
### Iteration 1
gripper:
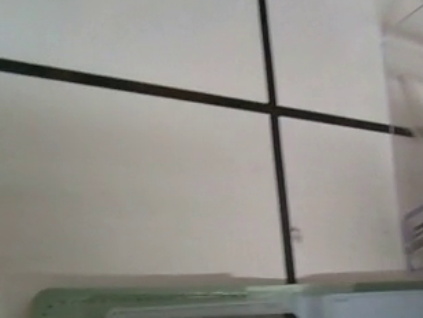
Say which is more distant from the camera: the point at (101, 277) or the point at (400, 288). The point at (400, 288).
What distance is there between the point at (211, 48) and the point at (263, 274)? 76 mm.
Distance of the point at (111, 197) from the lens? 154 mm.

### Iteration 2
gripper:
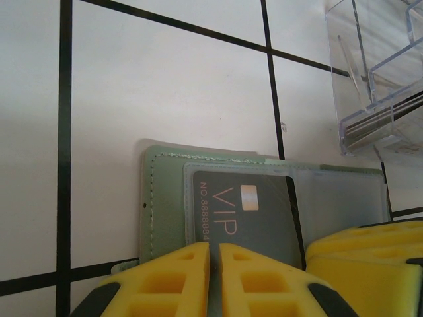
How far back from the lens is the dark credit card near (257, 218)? 114 mm.
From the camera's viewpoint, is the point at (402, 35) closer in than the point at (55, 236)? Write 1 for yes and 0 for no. 0
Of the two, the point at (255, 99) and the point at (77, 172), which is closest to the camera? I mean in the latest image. The point at (77, 172).
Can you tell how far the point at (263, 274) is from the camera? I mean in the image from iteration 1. 166 mm.
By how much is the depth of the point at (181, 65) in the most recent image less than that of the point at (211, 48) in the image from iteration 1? 71 mm.
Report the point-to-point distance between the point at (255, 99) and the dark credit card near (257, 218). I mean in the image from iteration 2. 59 mm.
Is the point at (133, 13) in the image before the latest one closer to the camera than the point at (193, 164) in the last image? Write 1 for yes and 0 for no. 0
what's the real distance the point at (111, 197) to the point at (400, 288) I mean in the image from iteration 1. 107 mm.
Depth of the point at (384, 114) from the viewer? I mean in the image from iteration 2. 143 mm.
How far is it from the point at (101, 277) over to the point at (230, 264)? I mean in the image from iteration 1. 38 mm.
